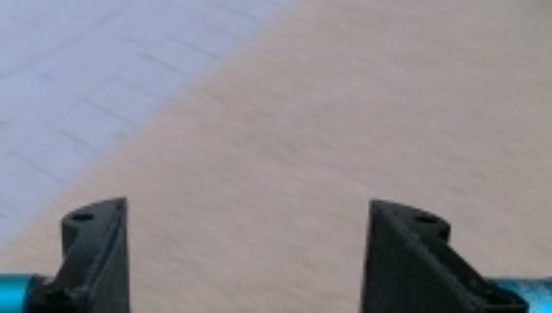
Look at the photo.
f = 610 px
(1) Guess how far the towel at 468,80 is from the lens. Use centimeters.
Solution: 29.2 cm
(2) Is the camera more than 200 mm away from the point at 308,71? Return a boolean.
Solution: true
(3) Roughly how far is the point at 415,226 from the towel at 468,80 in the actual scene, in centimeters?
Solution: 21.0 cm
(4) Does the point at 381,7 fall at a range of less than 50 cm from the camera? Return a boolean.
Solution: true
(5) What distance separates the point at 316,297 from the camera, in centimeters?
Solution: 18.8 cm
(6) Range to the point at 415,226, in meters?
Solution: 0.097 m
